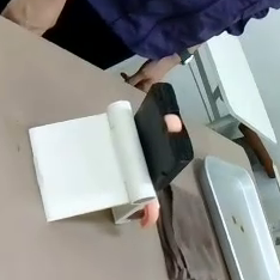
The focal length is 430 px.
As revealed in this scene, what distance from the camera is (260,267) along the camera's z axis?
3.119ft

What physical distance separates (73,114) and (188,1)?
0.298 m

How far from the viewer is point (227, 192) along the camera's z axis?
37.44 inches

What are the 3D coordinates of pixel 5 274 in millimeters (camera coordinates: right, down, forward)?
(-120, 112, 351)

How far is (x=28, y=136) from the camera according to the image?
45.5 centimetres

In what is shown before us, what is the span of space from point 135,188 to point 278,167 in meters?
2.031

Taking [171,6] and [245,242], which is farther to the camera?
[245,242]

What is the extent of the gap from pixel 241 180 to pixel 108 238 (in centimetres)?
62.2

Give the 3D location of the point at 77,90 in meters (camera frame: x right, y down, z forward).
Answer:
(-0.085, -0.067, 0.577)

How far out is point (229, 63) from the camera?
5.143 ft

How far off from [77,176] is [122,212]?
85 millimetres

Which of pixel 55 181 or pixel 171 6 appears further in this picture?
pixel 171 6

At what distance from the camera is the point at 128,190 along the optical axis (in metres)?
0.435

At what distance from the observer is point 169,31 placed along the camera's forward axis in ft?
2.536

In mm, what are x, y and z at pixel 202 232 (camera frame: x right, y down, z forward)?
(105, 157, 715)

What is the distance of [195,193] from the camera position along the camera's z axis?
78.3 cm

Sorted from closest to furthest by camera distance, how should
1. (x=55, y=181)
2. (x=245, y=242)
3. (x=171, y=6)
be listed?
(x=55, y=181) < (x=171, y=6) < (x=245, y=242)

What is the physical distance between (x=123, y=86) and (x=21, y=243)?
381mm

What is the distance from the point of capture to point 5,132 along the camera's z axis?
426 millimetres

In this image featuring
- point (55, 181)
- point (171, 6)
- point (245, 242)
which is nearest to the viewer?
point (55, 181)

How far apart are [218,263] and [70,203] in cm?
39.7

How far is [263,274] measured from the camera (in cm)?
95.2
